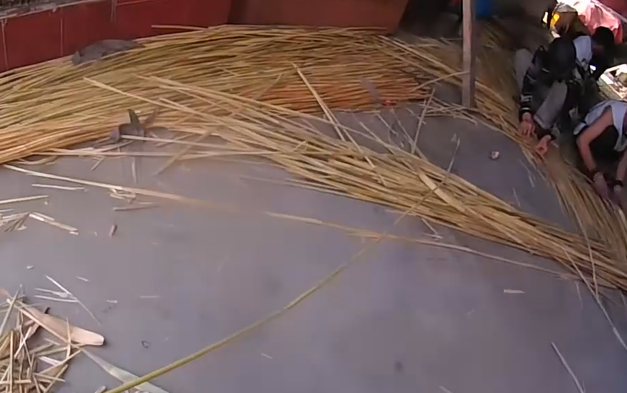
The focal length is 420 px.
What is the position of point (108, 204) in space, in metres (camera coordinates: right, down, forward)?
(-0.486, 0.017, 0.927)

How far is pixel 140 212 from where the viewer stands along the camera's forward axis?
941mm

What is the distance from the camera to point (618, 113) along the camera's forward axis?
1.505 meters

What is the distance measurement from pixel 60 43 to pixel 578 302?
1.823 m

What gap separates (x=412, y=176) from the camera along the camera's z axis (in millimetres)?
1287

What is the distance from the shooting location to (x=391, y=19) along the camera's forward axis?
1.986 m

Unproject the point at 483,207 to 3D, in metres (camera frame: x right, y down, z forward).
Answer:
(0.565, 0.031, 1.321)

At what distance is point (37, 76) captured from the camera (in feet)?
3.351

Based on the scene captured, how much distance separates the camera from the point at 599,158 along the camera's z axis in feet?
5.406

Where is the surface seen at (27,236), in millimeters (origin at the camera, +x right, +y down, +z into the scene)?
(-631, 85, 782)

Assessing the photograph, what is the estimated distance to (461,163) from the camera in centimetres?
153.4

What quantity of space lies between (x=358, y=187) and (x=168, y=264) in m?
0.609

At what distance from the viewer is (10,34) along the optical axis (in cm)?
91.2

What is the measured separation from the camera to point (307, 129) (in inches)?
51.48

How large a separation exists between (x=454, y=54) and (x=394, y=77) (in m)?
0.786

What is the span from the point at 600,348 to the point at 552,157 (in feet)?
3.203

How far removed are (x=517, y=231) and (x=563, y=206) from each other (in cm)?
40.7
